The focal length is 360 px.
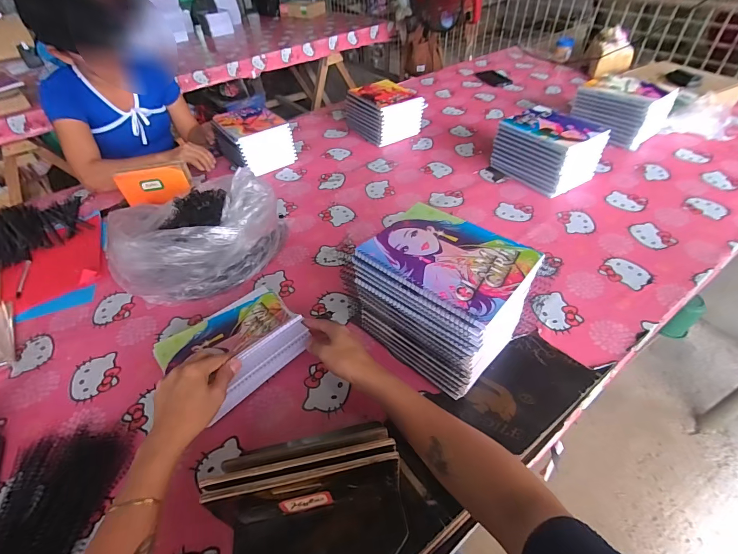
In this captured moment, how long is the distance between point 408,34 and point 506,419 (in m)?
2.556

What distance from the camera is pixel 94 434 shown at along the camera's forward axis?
1.704ft

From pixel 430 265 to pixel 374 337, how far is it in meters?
0.197

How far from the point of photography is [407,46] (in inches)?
93.30

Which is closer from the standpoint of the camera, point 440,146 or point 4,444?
point 4,444

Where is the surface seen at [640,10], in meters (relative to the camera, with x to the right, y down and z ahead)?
(1.074, -1.057, 1.440)

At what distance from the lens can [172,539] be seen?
1.421 ft

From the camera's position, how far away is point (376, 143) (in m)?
1.135

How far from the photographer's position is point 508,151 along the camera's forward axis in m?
0.926

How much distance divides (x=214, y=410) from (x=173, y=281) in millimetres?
313

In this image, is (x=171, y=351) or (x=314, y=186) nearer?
(x=171, y=351)

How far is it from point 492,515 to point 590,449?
1.198 metres

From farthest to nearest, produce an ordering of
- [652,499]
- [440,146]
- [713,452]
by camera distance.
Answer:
[713,452], [652,499], [440,146]

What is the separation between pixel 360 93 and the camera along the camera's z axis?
1.171 m

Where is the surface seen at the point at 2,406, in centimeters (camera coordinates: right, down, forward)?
(-57.8, 20.5, 57.5)

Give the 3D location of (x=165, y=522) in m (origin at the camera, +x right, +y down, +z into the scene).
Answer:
(-0.250, 0.302, 0.446)

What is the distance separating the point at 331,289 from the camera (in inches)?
27.86

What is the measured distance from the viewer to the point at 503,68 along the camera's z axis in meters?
1.586

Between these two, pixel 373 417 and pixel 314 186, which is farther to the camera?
pixel 314 186

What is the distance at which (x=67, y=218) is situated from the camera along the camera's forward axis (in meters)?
0.940

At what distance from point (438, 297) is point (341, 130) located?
979 millimetres

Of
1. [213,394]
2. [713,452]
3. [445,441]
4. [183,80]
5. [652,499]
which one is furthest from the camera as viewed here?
[183,80]

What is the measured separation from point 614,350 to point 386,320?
14.29 inches
